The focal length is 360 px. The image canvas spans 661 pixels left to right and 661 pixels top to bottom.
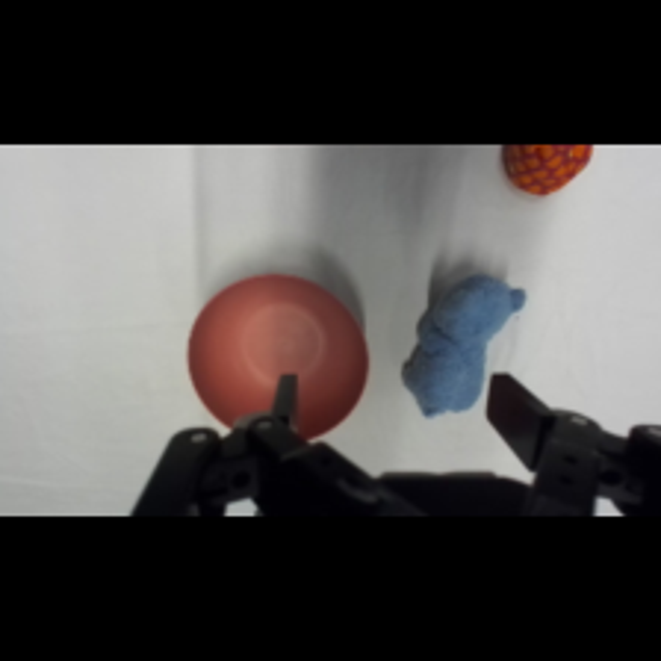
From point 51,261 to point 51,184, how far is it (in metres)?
0.076

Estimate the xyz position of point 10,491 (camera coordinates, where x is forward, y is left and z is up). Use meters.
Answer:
(0.455, 0.410, -0.200)

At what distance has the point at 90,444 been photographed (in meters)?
0.436

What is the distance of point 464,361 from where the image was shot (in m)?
0.351

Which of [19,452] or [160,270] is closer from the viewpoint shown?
[160,270]

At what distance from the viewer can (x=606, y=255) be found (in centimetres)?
36.8

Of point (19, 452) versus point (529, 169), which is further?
point (19, 452)

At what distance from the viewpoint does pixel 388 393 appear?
0.415 meters

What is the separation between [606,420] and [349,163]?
0.417 meters

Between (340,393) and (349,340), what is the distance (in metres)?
0.060

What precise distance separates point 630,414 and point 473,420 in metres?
0.184

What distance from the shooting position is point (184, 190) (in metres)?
0.352

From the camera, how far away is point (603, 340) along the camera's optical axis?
395 millimetres

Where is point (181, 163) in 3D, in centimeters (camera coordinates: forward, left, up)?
(34.5, 14.5, 16.6)

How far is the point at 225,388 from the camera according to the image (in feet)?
1.248

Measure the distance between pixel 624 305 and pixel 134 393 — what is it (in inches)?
21.84

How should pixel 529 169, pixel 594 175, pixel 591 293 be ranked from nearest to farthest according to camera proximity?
pixel 529 169, pixel 594 175, pixel 591 293

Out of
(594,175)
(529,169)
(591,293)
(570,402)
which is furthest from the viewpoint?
(570,402)

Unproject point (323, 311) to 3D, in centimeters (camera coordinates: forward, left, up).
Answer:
(37.7, 0.9, 2.5)

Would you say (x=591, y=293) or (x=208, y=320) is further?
(x=591, y=293)

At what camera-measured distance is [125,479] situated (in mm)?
451

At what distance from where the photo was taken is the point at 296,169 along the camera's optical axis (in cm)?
34.6

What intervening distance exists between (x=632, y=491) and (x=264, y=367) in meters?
0.343
